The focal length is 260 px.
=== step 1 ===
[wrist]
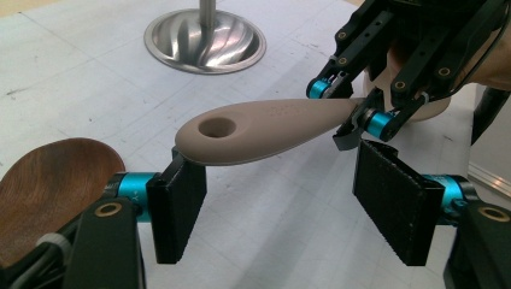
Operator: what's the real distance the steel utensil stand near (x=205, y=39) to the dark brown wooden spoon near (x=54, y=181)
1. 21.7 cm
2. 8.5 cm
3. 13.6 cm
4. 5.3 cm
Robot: 1. 21.7 cm
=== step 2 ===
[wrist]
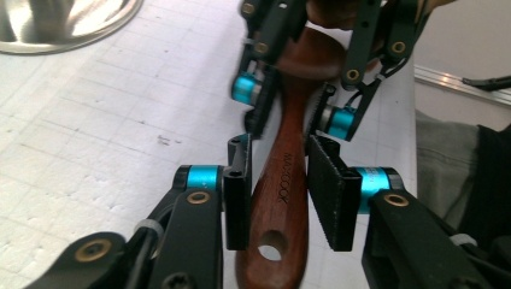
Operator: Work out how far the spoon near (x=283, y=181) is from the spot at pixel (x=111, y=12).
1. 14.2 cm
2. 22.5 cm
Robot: 2. 22.5 cm
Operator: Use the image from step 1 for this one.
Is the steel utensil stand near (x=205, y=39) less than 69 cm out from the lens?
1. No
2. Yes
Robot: 2. Yes
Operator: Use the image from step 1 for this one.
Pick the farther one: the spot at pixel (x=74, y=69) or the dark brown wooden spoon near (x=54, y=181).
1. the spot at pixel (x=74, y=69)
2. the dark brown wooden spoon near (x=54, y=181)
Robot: 1. the spot at pixel (x=74, y=69)
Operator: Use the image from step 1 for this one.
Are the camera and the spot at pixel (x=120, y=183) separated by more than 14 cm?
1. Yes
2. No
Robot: 2. No
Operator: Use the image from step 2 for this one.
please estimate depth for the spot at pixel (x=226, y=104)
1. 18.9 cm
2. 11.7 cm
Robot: 1. 18.9 cm
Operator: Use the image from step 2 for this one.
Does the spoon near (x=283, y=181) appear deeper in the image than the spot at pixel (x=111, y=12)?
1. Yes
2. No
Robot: 2. No
